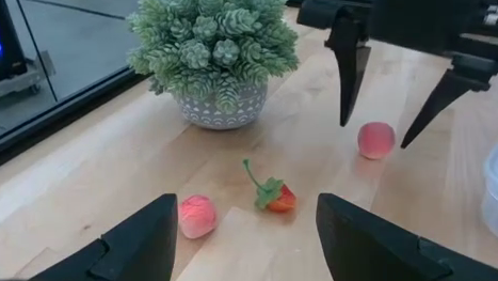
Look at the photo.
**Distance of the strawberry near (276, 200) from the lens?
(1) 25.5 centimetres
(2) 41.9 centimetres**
(1)

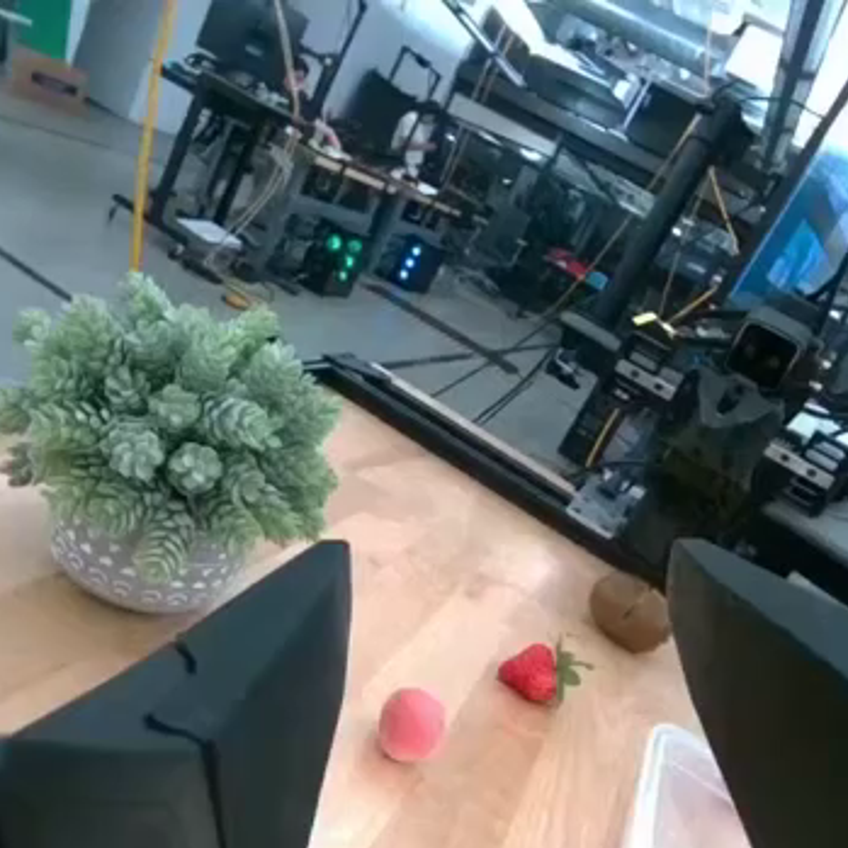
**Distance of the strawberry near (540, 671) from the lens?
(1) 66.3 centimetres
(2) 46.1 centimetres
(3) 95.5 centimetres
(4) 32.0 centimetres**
(2)

